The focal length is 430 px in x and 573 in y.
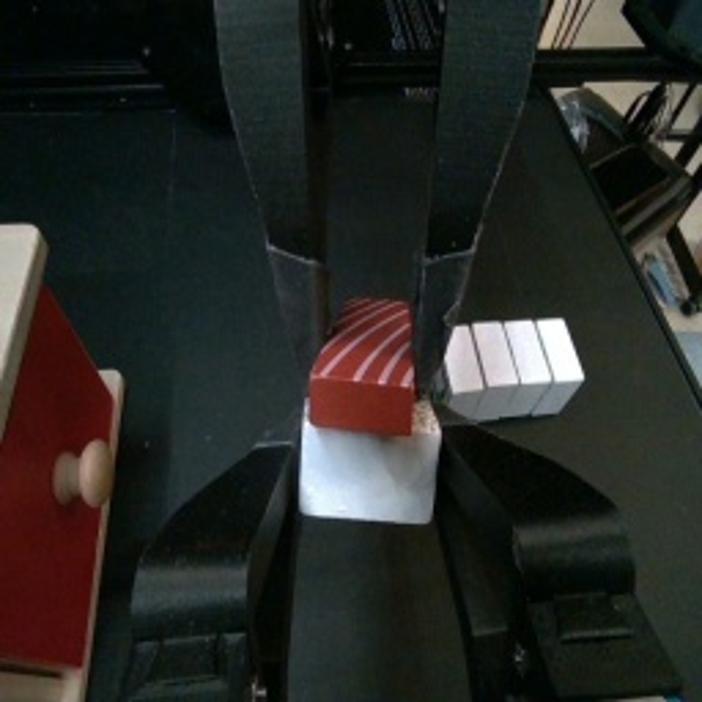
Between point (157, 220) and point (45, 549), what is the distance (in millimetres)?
222

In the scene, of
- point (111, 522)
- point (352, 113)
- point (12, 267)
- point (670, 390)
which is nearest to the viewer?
point (12, 267)

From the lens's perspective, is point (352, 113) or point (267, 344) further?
point (352, 113)

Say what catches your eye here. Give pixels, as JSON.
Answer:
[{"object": "white rice block", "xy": [366, 483]}]

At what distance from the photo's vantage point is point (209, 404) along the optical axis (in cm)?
28.8

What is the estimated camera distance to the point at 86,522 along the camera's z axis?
0.727 feet

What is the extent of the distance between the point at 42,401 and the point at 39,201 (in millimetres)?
226

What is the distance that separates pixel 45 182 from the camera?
359 millimetres

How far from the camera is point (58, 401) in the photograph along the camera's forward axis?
0.204 metres

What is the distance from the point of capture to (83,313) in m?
0.309

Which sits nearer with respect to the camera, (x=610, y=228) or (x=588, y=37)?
(x=610, y=228)

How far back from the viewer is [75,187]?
359mm

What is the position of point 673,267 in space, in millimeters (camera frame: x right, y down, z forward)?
(1092, -222, 1449)

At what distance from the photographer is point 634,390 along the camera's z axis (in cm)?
32.6

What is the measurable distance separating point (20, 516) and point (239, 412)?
13.1 centimetres

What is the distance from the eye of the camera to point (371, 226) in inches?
14.88

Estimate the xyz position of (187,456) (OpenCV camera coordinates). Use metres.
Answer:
(-0.104, 0.049, 0.272)

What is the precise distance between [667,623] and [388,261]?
26.4 cm
